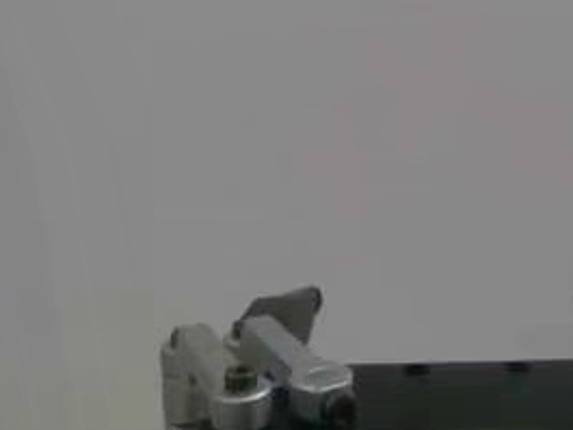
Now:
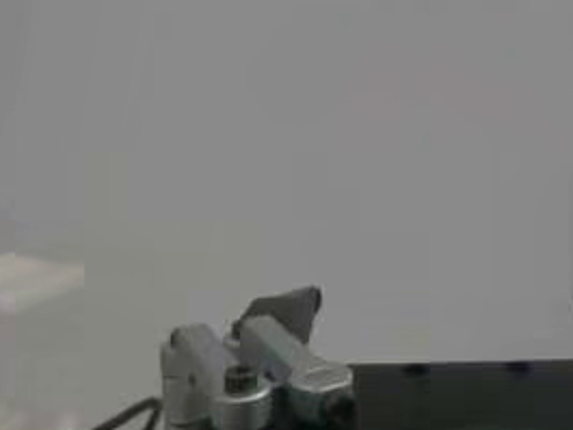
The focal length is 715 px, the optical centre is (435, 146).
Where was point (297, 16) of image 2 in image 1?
[275, 169]
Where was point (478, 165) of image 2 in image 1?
[478, 324]
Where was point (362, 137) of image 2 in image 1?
[348, 299]
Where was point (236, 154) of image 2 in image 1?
[211, 324]
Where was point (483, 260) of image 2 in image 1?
hidden
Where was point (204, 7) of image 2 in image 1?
[174, 164]
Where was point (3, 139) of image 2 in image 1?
out of view
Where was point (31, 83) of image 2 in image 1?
out of view
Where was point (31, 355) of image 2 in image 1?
out of view
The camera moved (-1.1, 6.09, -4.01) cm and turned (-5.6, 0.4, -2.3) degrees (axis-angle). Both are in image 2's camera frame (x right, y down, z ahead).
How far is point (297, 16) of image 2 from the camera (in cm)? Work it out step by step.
In image 1: (275, 169)
Lens distortion: small
With the camera's turn undone = (275, 169) rotated by (5.6, -0.4, 2.3) degrees = (270, 92)
Disparity in y = 92 − 16 = 76 px
Pixels from centre = 92 − 146 = -54 px
Depth = (focal length × move down − pixels from centre × move ahead) / disparity = (715 × 6.09 − (-54) × (-4.01)) / 76 = (4354.35 − 216.54) / 76 = 4137.81 / 76 = 54.4 cm
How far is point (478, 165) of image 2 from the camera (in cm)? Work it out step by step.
In image 1: (478, 324)
Lens distortion: small
With the camera's turn undone = (478, 324) rotated by (5.6, -0.4, 2.3) degrees = (467, 253)
Disparity in y = 253 − 165 = 88 px
Pixels from centre = 253 − 146 = 107 px
Depth = (focal length × move down − pixels from centre × move ahead) / disparity = (715 × 6.09 − 107 × (-4.01)) / 88 = (4354.35 − (-429.07)) / 88 = 4783.42 / 88 = 54.4 cm
